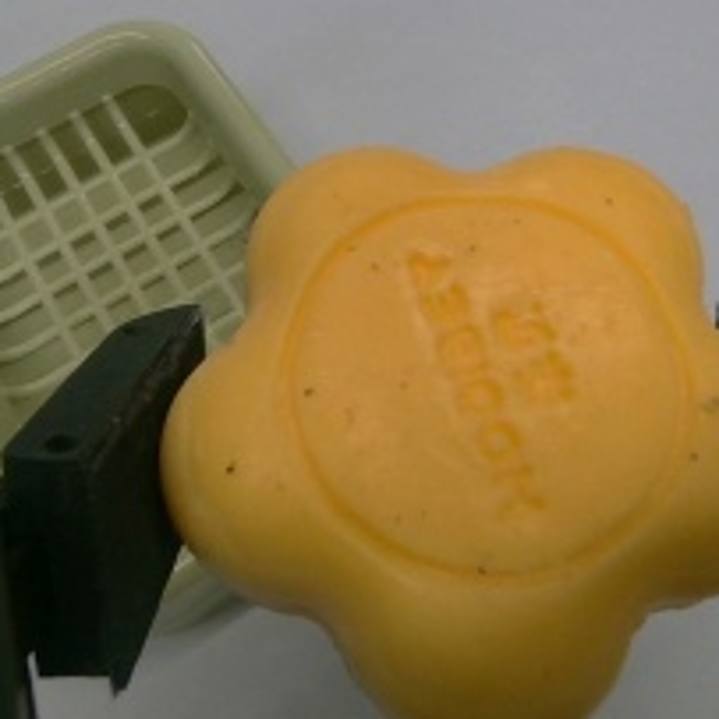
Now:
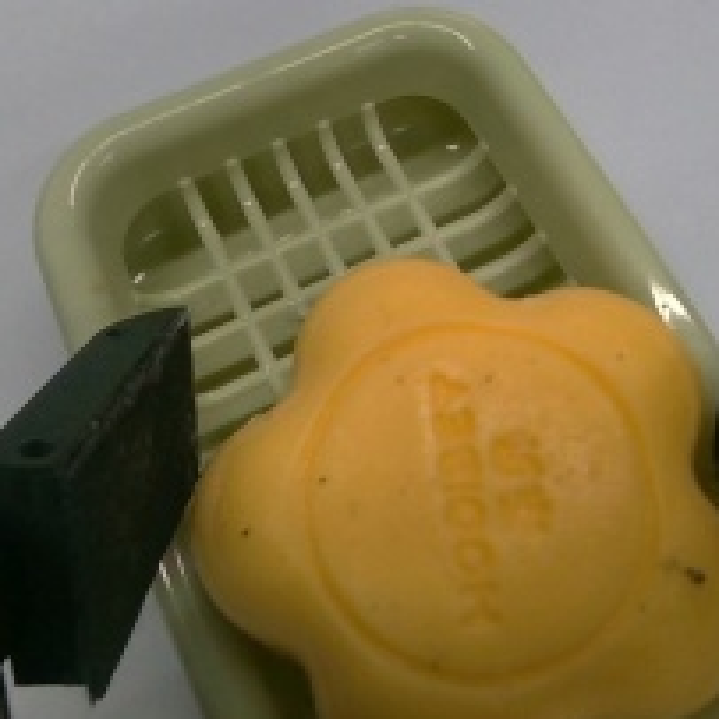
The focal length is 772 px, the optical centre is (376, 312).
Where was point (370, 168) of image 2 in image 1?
[116, 144]
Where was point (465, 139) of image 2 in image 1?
[182, 115]
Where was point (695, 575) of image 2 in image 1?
moved
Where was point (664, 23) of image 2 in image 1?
[361, 15]
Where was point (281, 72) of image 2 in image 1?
[32, 78]
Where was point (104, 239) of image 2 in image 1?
out of view
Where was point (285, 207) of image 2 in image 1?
[55, 177]
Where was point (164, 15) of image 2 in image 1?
out of view
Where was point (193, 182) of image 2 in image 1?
out of view
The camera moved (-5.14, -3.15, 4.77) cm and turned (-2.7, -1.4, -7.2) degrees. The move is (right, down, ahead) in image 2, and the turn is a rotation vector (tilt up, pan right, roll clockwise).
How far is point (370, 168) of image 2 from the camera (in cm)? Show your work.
Match in image 1: (116, 144)
Lens distortion: small
With the camera's turn undone = (116, 144) rotated by (2.7, 1.4, 7.2) degrees = (159, 77)
Disparity in x = 159 − 370 = -211 px
Pixels from centre = 159 − 376 = -217 px
Depth = (focal length × move right − pixels from centre × move ahead) / disparity = (772 × (-5.14) − (-217) × 4.77) / (-211) = (-3968.08 − (-1035.09)) / (-211) = -2932.99 / (-211) = 13.9 cm
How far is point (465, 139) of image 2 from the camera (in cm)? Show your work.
Match in image 1: (182, 115)
Lens distortion: small
With the camera's turn undone = (182, 115) rotated by (2.7, 1.4, 7.2) degrees = (228, 55)
Disparity in x = 228 − 465 = -237 px
Pixels from centre = 228 − 376 = -148 px
Depth = (focal length × move right − pixels from centre × move ahead) / disparity = (772 × (-5.14) − (-148) × 4.77) / (-237) = (-3968.08 − (-705.96)) / (-237) = -3262.12 / (-237) = 13.8 cm
